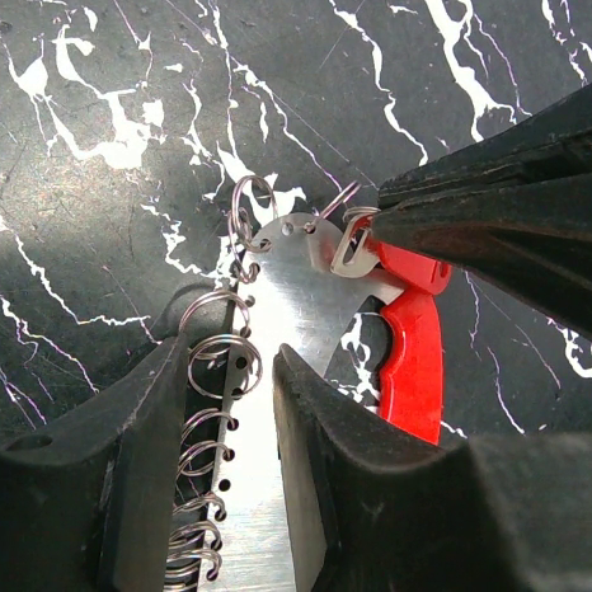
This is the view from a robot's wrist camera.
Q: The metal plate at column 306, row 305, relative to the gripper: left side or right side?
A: right
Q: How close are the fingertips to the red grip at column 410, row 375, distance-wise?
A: 74 millimetres
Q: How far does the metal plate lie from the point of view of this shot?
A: 167 millimetres
